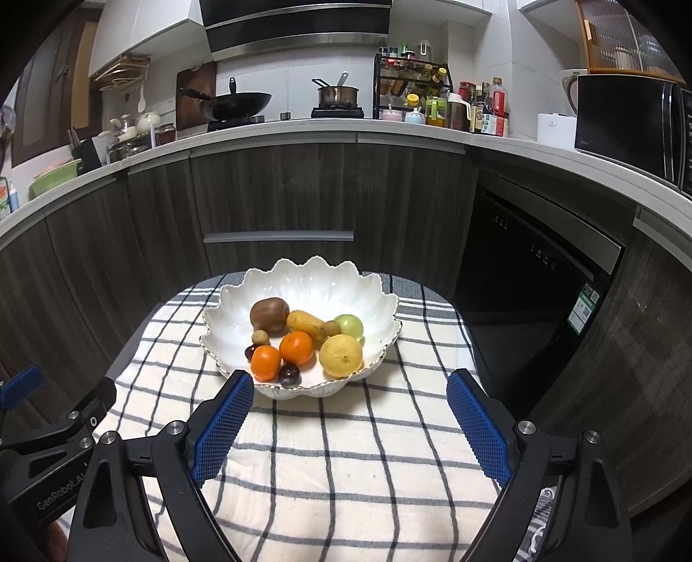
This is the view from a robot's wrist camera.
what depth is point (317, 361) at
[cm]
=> It's about 36.1 cm away.
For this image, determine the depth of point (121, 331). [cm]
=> It's about 82.0 cm away.
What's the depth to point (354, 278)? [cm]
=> 45.2 cm, roughly.
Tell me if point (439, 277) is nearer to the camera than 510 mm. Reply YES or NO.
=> NO.
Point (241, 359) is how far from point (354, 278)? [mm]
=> Just about 225 mm.
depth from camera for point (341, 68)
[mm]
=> Depth: 952 mm.
